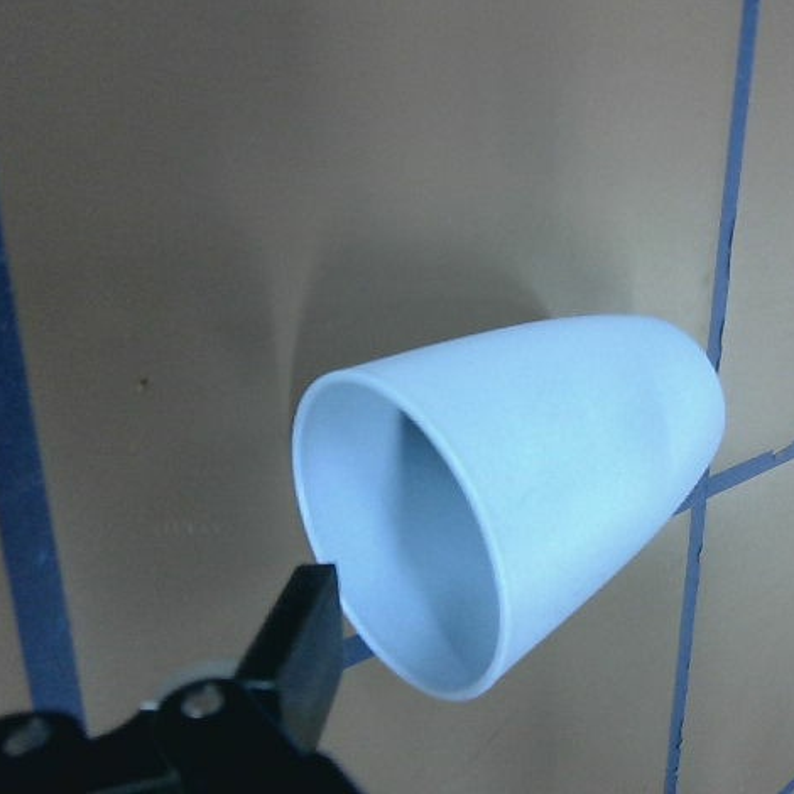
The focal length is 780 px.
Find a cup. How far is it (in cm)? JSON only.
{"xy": [484, 473], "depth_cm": 15.3}
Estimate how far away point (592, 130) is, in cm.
24.2
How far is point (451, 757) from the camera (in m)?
0.260
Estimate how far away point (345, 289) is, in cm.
19.7
